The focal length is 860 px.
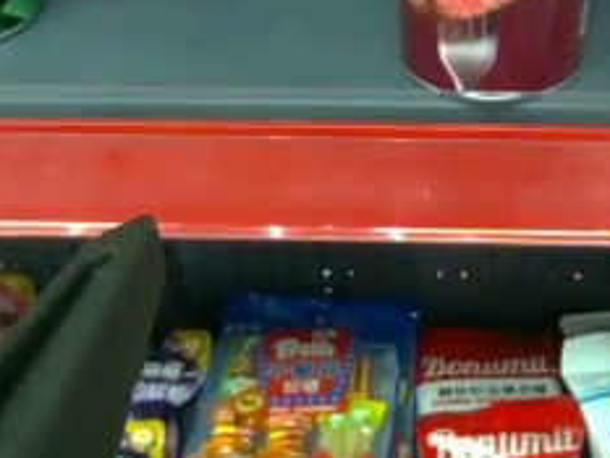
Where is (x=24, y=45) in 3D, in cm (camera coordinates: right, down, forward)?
(-10.3, -6.8, 34.4)

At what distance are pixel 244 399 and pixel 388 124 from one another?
434 mm

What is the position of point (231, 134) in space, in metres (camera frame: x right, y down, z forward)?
(-0.023, -0.030, 0.291)

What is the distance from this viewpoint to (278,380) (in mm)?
681

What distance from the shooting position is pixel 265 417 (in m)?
0.658

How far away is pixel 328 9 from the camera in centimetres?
34.7

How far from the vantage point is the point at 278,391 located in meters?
0.673

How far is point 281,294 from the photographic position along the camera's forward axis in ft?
2.509

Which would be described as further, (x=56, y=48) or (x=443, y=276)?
(x=443, y=276)

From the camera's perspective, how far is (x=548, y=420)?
0.614 m

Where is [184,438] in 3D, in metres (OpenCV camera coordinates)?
(-0.094, 0.169, 0.691)

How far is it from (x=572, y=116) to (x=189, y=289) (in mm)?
553

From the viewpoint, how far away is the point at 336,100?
0.289 meters

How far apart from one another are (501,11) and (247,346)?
494 millimetres

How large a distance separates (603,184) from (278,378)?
450 millimetres

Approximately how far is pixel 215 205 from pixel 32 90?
0.077 meters

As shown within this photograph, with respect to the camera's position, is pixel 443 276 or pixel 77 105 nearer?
pixel 77 105

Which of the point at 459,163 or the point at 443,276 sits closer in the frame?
the point at 459,163

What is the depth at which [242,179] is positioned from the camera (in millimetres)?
294

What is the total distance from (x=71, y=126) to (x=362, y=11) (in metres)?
0.120

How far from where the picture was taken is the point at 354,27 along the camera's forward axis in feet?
1.093
